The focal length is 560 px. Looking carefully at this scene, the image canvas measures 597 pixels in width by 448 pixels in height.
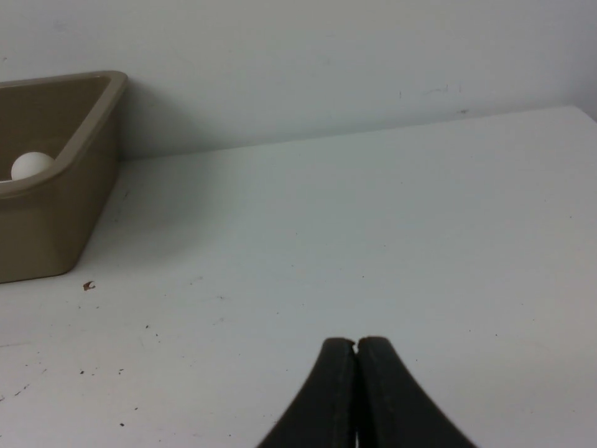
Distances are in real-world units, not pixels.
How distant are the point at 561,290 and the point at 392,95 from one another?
0.947 ft

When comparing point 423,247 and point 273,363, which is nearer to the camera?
point 273,363

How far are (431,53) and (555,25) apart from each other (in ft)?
0.40

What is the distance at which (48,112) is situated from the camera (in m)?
0.55

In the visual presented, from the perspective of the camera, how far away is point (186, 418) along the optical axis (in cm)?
31.1

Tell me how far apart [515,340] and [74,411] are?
25.6cm

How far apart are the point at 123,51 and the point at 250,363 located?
0.34m

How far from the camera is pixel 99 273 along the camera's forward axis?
17.13 inches

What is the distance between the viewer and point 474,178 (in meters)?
0.48

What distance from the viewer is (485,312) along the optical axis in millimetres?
346

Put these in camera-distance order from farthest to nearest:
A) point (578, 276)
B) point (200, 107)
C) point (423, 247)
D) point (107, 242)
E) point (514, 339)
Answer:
point (200, 107) → point (107, 242) → point (423, 247) → point (578, 276) → point (514, 339)

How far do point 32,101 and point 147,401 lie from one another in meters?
0.35

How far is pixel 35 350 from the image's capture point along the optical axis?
0.37 metres

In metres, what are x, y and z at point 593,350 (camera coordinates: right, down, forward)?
(0.168, 0.072, 0.310)

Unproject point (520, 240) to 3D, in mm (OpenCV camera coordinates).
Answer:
(162, 12, 402)

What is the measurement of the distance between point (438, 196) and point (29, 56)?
0.39 metres

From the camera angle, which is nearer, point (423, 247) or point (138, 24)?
point (423, 247)

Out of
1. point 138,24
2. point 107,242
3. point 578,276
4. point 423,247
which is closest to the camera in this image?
point 578,276

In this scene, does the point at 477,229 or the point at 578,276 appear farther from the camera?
the point at 477,229

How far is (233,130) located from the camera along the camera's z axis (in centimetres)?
58.7

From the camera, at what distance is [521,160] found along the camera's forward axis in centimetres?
50.0

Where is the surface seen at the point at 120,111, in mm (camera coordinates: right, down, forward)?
(-174, -111, 573)

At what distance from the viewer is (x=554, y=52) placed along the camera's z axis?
55.0 cm
